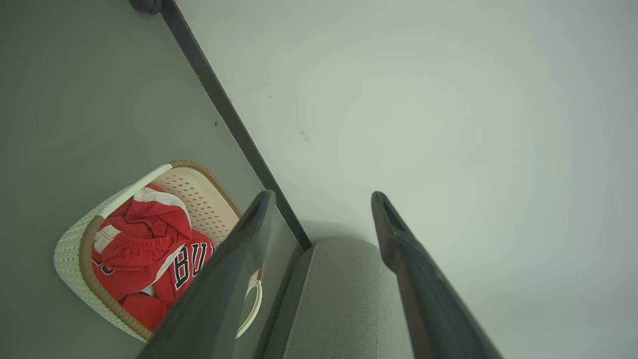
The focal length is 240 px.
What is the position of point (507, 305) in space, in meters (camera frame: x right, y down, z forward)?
(0.722, 0.448, 0.895)

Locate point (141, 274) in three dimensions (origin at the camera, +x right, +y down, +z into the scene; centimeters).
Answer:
(-26.5, 12.8, 34.9)

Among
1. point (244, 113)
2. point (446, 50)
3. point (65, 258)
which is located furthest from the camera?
point (244, 113)

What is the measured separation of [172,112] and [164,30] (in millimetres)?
205

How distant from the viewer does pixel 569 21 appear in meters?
0.414

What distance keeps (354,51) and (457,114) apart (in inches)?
10.97

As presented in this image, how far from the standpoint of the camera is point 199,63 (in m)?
0.590

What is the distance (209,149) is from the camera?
2.028 feet

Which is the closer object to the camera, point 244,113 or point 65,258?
point 65,258

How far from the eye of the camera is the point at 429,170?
25.55 inches

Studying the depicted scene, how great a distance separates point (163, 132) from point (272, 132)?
26.3 centimetres

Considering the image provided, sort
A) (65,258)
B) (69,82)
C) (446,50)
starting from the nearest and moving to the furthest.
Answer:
(65,258), (69,82), (446,50)

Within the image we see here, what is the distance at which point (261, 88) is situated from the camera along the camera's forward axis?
60.2 centimetres

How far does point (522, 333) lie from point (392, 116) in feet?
3.736

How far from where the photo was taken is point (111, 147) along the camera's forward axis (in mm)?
407

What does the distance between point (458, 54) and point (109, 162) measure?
2.284 ft

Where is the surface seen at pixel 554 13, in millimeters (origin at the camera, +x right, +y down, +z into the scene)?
(437, -327, 414)

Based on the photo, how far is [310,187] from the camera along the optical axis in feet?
2.483

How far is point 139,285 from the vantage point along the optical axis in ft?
1.147

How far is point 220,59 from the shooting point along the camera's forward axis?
57.7 cm

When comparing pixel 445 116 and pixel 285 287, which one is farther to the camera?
pixel 285 287

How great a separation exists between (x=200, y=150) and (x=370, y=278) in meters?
0.561

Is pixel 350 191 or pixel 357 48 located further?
pixel 350 191
